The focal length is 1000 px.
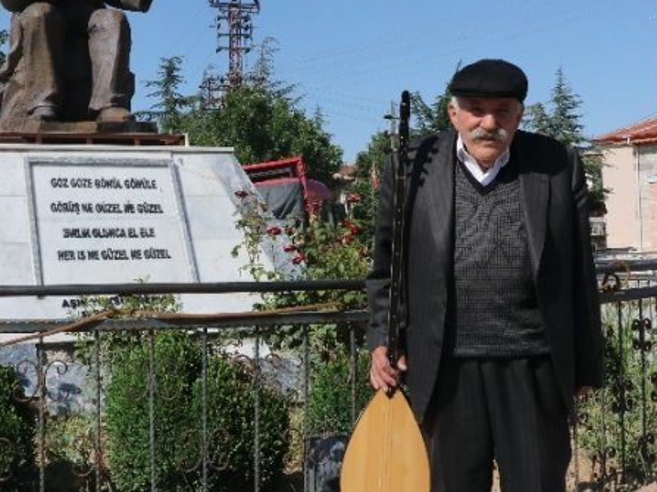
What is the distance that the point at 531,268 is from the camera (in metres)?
2.60

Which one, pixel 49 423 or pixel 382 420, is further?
pixel 49 423

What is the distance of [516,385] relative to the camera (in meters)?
2.63

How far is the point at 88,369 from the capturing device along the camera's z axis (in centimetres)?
484

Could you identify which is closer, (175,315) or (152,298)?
(175,315)

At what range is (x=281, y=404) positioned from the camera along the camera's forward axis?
415cm

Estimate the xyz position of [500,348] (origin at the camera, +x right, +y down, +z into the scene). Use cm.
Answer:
(44, 27, 262)

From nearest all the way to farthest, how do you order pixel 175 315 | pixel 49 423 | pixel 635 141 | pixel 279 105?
pixel 175 315, pixel 49 423, pixel 279 105, pixel 635 141

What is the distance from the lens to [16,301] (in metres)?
6.04

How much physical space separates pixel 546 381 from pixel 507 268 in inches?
12.2

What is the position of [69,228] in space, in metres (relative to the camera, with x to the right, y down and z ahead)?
(-1.71, -0.12, 6.46)

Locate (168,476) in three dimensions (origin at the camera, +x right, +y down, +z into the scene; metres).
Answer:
(-0.63, 0.90, 3.86)

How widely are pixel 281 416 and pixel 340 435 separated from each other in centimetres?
38

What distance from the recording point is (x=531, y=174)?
2656 mm

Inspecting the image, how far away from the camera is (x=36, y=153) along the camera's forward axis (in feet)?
22.1

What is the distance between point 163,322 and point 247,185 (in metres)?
3.87

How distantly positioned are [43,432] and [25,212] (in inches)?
128

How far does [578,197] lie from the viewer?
271 centimetres

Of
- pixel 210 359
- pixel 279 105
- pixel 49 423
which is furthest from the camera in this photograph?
pixel 279 105

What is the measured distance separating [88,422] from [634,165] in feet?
143

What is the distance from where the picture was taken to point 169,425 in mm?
3879

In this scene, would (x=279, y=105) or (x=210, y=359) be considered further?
(x=279, y=105)

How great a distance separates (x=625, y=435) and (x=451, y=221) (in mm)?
2743
